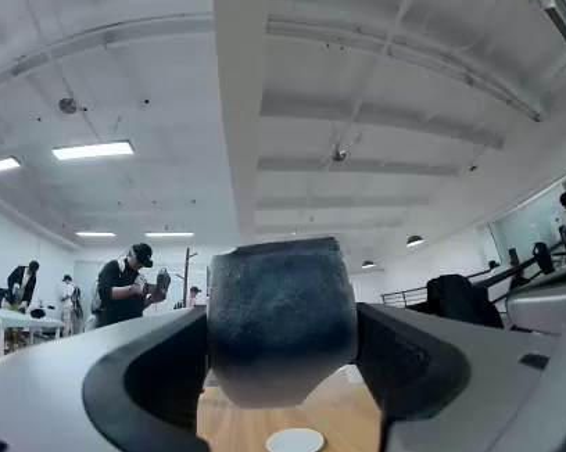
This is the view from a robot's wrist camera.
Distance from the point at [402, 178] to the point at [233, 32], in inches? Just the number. 209.3
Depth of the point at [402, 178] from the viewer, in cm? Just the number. 482.5
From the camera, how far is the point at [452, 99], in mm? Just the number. 2540
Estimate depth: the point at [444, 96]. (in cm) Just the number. 250.8
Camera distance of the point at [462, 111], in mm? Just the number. 2797
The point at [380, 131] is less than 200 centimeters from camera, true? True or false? false
